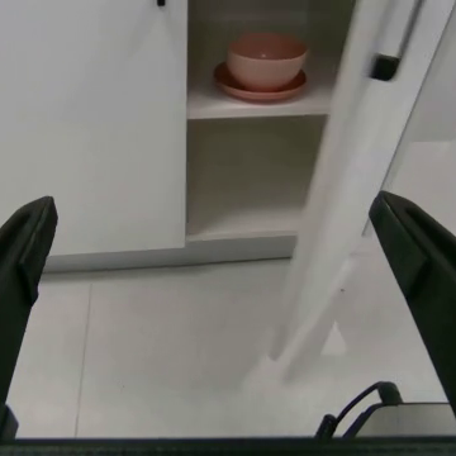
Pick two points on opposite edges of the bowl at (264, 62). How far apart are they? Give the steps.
Real size ≈ 13.0 cm
Opposite edges: (227, 62), (304, 62)
Size in the image = 304 − 227 = 77 px
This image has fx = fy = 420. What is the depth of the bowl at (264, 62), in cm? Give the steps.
Distance from the camera = focal length × real size ÷ size in the image = 420 × 13.0 ÷ 77 = 70.9 cm
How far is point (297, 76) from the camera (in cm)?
73.8
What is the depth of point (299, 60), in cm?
69.5
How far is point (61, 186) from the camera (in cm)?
74.4
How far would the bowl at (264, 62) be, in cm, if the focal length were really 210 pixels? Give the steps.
Distance from the camera = focal length × real size ÷ size in the image = 210 × 13.0 ÷ 77 = 35.5 cm
